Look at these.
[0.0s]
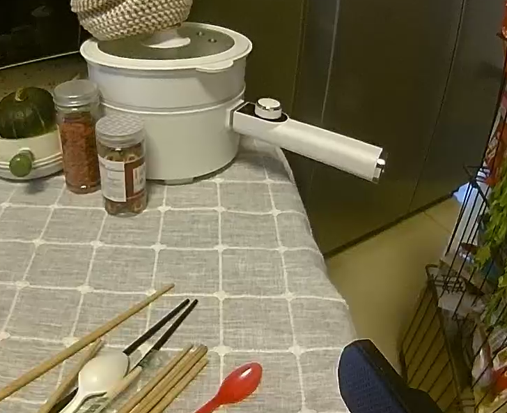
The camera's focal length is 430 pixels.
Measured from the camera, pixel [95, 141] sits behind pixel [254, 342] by 126 millimeters.
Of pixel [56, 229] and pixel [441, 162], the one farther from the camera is pixel [441, 162].
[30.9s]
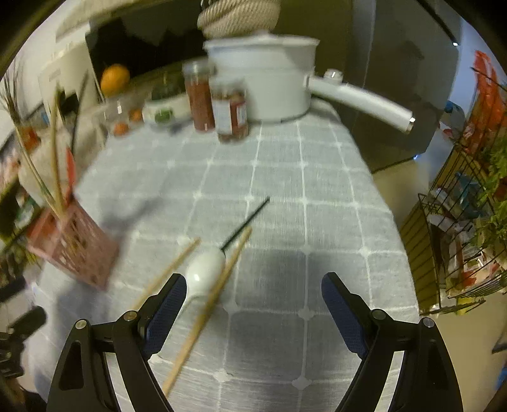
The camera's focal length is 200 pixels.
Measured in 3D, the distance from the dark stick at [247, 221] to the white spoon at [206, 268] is 74 millimeters.
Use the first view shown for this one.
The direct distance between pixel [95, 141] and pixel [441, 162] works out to 886 millimeters.
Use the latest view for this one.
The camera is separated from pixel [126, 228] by 232 millimeters.
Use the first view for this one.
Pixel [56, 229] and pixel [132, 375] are 236 millimeters apart.
